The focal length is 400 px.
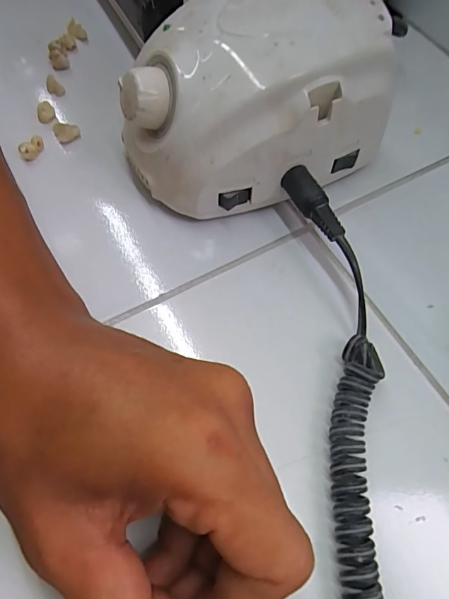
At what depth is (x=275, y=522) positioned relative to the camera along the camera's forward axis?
4.45 inches

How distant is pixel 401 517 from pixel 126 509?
124mm

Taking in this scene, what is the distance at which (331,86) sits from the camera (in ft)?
0.641

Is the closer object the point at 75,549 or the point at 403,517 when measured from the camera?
the point at 75,549

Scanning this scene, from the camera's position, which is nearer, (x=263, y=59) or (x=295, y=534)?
(x=295, y=534)

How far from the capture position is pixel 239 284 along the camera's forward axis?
22.6 centimetres

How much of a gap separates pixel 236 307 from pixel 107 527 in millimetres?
127

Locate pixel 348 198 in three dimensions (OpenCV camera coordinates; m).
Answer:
(0.078, -0.063, 0.253)

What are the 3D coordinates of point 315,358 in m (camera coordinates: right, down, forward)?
(0.047, 0.031, 0.208)

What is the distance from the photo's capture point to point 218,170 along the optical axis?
0.674 ft

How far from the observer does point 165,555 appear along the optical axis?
149 mm

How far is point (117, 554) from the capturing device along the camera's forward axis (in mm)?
127

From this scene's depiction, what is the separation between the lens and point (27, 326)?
0.146 meters

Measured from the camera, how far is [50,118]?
27.0cm

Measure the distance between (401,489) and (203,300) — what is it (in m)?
0.130

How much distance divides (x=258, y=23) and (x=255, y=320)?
0.145m

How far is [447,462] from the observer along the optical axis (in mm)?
188

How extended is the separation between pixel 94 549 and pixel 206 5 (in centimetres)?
23.9

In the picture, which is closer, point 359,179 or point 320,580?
point 320,580

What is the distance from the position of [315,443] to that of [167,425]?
103 mm

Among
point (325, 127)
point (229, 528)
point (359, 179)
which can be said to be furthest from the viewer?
point (359, 179)

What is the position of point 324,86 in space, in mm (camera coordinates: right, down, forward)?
(47, -102, 193)

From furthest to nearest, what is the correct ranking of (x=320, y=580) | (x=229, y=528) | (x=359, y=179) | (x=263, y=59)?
(x=359, y=179)
(x=263, y=59)
(x=320, y=580)
(x=229, y=528)
